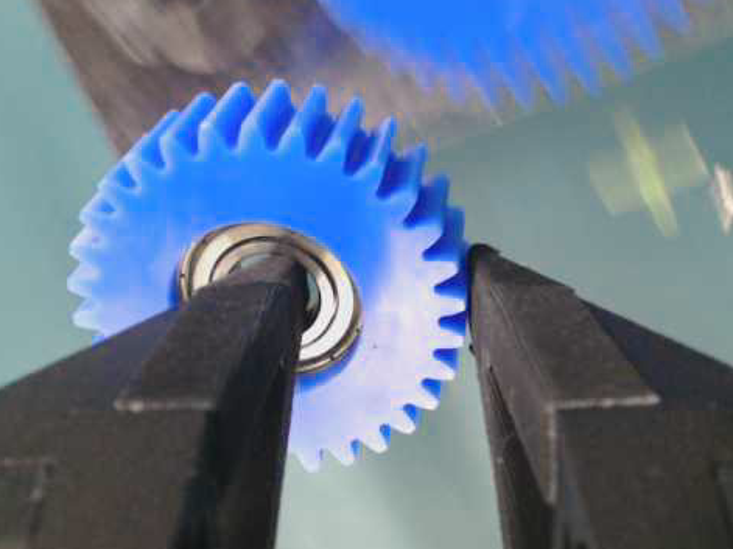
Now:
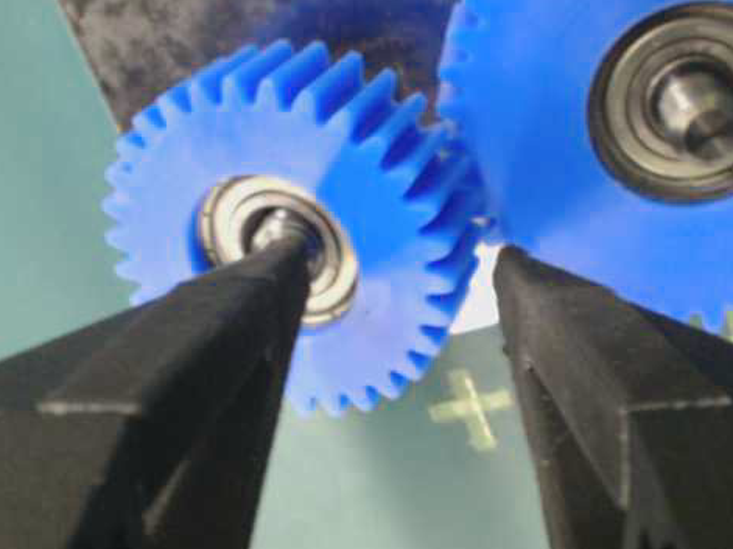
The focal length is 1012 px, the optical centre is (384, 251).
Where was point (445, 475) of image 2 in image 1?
hidden
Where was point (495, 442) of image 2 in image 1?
hidden
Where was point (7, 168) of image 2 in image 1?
out of view
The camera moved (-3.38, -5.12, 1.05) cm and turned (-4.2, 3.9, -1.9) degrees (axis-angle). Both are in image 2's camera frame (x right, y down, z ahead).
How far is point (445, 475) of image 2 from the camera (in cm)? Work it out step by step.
In image 1: hidden, so can't triangulate
Estimated depth ~ 27.3 cm
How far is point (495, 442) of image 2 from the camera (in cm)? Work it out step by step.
In image 1: hidden, so can't triangulate
Estimated depth ~ 26.6 cm
